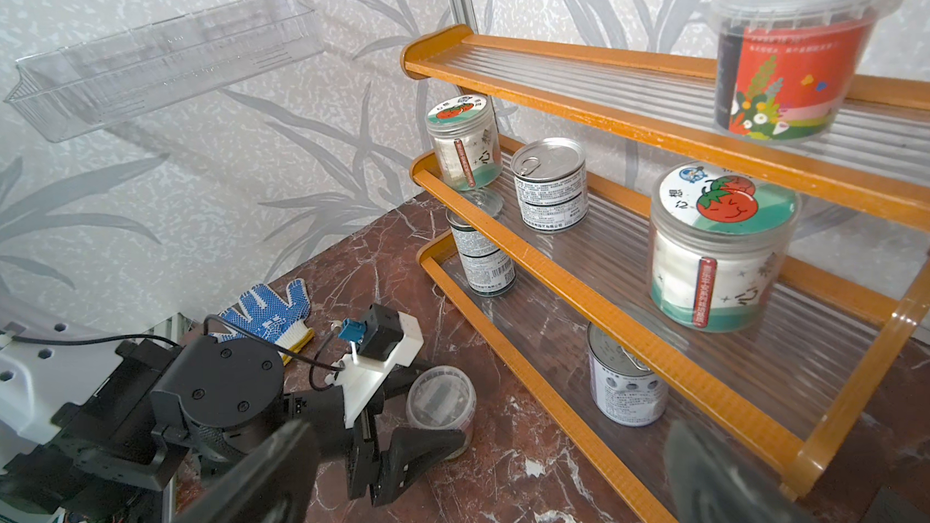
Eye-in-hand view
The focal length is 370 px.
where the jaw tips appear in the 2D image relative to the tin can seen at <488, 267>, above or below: below
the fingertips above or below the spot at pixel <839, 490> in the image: above
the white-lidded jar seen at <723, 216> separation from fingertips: 0.204 metres
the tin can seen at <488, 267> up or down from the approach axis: down
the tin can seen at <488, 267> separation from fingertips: 0.395 metres
